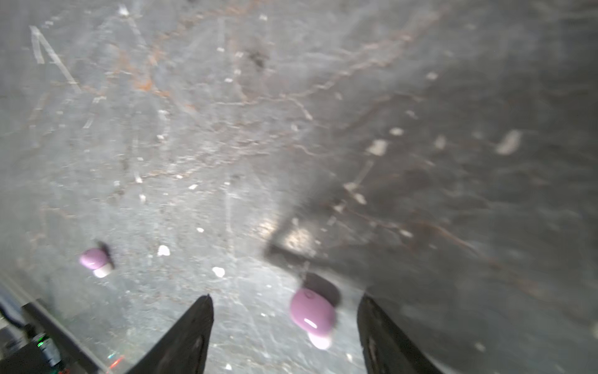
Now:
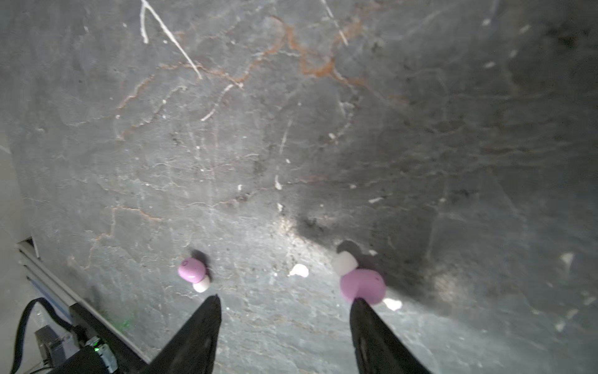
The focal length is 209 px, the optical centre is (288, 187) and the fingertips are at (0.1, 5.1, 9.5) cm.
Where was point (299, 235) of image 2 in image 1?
[158, 221]
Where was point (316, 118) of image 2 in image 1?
[150, 123]
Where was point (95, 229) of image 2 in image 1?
[32, 230]
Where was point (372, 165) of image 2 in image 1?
[186, 158]
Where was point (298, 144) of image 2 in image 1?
[144, 144]
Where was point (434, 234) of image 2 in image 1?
[228, 210]
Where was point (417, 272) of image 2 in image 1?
[226, 243]
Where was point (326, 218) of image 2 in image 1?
[170, 204]
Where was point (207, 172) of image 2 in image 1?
[96, 171]
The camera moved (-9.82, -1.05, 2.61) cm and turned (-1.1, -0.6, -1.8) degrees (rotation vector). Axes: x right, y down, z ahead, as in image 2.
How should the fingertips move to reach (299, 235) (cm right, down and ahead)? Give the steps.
Same point in image 1: (158, 221)
Lens distortion: small
Corrected for the turn = (158, 221) rotated by (1.1, 0.6, 1.8) degrees = (160, 213)
Disparity in x = 160 − 299 = -139 px
Pixels from centre = 160 − 288 = -128 px
Depth = (focal length × move right − pixels from centre × move ahead) ÷ disparity = (209 × (-9.82) − (-128) × 2.61) ÷ (-139) = (-2052.38 − (-334.08)) ÷ (-139) = -1718.3 ÷ (-139) = 12.4 cm
Right of the camera ≈ 0.7 cm
Down from the camera ≈ 2.7 cm
From the fingertips = (right, down, depth) − fingertips = (0.7, 2.7, 12.4) − (0.1, 5.1, 9.5) = (0.6, -2.4, 2.9) cm
Is that point where the fingertips would close? no
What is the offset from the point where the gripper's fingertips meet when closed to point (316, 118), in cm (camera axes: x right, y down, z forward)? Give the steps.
Same point in image 1: (150, 123)
Lens distortion: small
Corrected for the turn = (150, 123) rotated by (1.1, 0.6, 1.8) degrees = (154, 115)
Disparity in x = 154 − 316 = -162 px
Pixels from centre = 154 − 288 = -134 px
Depth = (focal length × move right − pixels from centre × move ahead) ÷ disparity = (209 × (-9.82) − (-134) × 2.61) ÷ (-162) = (-2052.38 − (-349.74)) ÷ (-162) = -1702.64 ÷ (-162) = 10.5 cm
Right of the camera ≈ 1.4 cm
Down from the camera ≈ -3.2 cm
From the fingertips = (right, down, depth) − fingertips = (1.4, -3.2, 10.5) − (0.1, 5.1, 9.5) = (1.3, -8.3, 1.0) cm
Is that point where the fingertips would close? no
